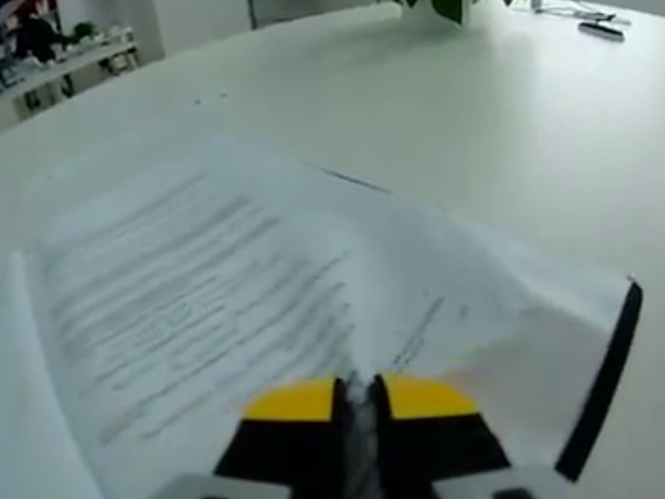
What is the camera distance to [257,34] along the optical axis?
0.895m

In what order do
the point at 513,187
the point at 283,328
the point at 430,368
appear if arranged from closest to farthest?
the point at 430,368
the point at 283,328
the point at 513,187

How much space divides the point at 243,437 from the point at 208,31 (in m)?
2.942

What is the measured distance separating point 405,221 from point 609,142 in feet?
0.632

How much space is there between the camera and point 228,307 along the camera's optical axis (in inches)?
6.35

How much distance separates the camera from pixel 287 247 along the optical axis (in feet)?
0.618

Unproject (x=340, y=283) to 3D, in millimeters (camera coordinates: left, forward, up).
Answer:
(-3, 163, -14)

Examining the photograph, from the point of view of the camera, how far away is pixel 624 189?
0.194 meters

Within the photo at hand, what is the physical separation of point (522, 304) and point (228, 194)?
0.179 m

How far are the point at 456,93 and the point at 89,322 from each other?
14.05 inches

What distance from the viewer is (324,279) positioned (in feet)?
0.548

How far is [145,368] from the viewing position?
14.0 centimetres

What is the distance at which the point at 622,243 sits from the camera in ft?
0.528

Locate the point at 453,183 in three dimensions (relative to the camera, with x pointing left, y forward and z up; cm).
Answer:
(-7.2, 22.7, 3.9)

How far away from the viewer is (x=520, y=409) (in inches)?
4.24

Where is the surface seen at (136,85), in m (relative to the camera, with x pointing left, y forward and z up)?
(0.378, 0.638, 0.295)

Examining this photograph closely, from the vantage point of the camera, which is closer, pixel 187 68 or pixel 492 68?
pixel 492 68

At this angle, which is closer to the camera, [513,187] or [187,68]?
[513,187]

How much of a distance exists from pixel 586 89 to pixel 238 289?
39.4cm

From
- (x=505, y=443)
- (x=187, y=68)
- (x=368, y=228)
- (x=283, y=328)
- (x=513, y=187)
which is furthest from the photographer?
(x=187, y=68)

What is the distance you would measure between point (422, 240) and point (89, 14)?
274.32 inches

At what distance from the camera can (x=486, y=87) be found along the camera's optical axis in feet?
1.171

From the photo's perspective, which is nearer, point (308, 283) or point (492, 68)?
point (308, 283)
